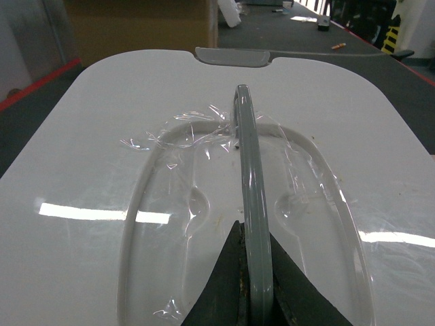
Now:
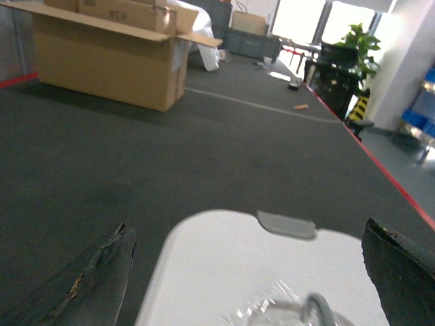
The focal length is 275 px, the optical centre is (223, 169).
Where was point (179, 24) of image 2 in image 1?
out of view
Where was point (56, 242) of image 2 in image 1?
hidden
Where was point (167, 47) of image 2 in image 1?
[203, 4]
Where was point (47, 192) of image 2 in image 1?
hidden
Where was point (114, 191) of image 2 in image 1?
hidden
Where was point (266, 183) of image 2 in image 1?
hidden
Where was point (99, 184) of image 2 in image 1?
hidden
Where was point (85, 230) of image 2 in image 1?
hidden
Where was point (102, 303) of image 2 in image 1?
on the gripper
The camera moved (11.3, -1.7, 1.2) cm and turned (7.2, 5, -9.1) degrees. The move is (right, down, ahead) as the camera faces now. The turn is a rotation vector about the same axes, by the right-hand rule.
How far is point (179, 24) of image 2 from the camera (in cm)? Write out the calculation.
Same point in image 1: out of view, so can't triangulate
Depth by eye ≈ 104.5 cm
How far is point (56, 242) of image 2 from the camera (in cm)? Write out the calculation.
Same point in image 1: hidden, so can't triangulate
Depth by eye ≈ 41.4 cm
